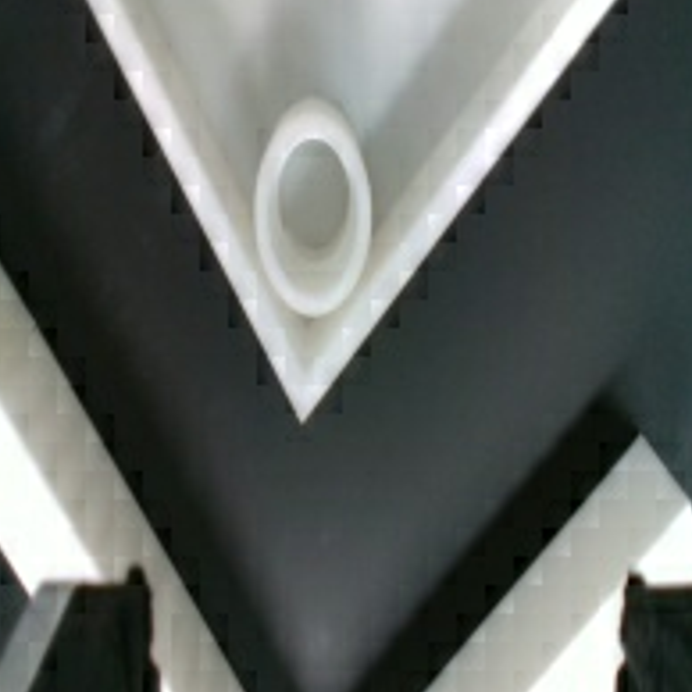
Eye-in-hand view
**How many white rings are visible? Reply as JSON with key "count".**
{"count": 1}

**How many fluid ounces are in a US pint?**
16 fluid ounces

**Is point (436, 611) farther from the camera than point (37, 540), or is it the other way around?**
point (436, 611)

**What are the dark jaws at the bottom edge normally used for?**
gripping objects

**Where along the depth axis is point (497, 205), counting from the camera?**
18.5 centimetres

**Could you estimate how far point (176, 572) is from the camera?**
20.2 centimetres

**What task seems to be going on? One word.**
assembly

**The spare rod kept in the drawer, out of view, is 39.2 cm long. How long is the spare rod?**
39.2 cm

